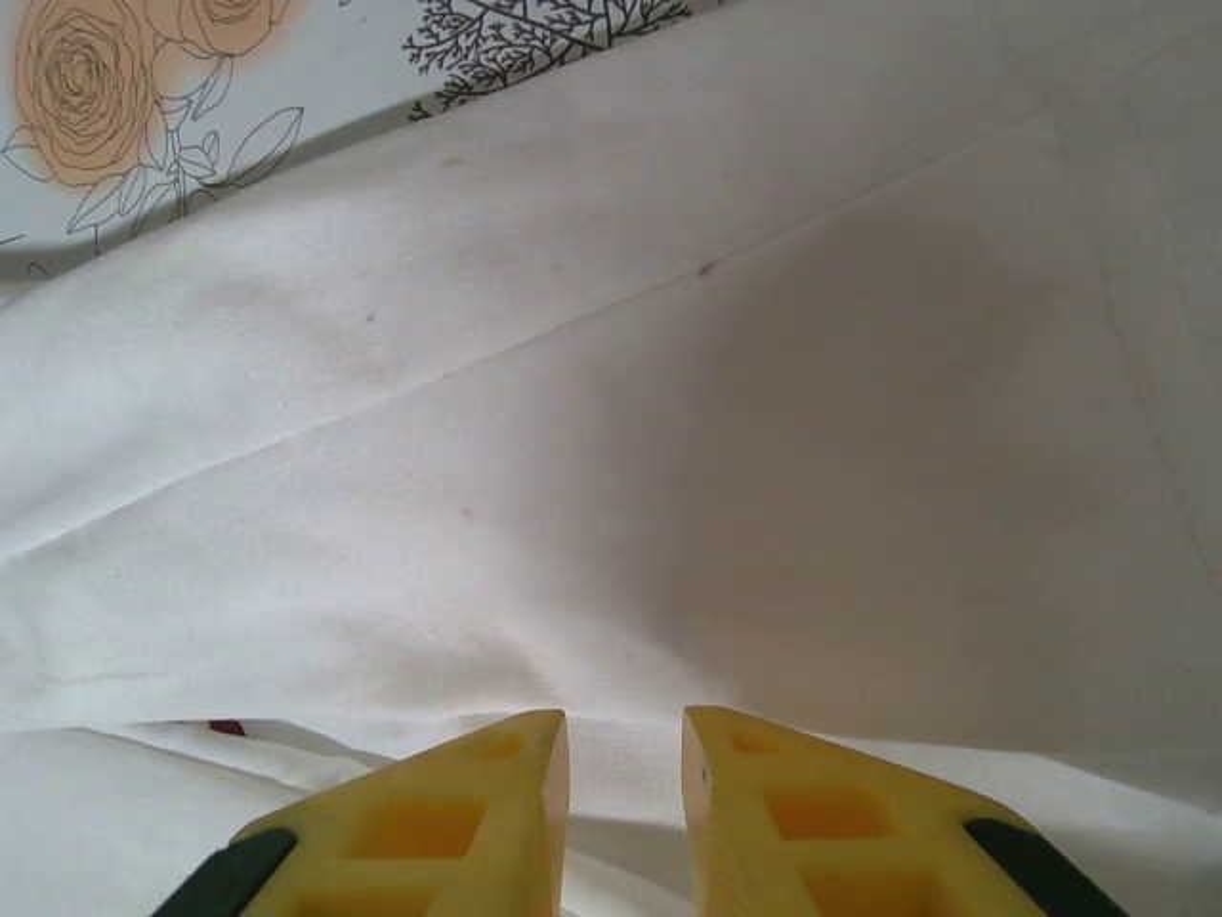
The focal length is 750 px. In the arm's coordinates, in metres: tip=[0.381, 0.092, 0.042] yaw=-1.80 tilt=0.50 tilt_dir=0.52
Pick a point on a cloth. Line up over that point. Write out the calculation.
Cloth: at (726, 440)
Spot straight below the gripper: (683, 667)
Error right in the image ≈ 0.007 m
Error up in the image ≈ 0.037 m
Image right, in the arm's axes = (cos(yaw), sin(yaw)) = (cos(-1.80), sin(-1.80)) = (-0.227, -0.974)
Image up, in the arm's axes = (-sin(yaw), cos(yaw)) = (0.974, -0.227)
Move = error right × image right + error up × image up = 0.007 × (-0.227, -0.974) + 0.037 × (0.974, -0.227) = (0.034, -0.015) m
Target = tip + move = (0.381, 0.092) + (0.034, -0.015) = (0.415, 0.077) m
Distance to move = √(0.034² + (-0.015)²) = 0.037 m
Lined up before the move (within 0.02 m)? 0.037 ≥ 0.02, so no
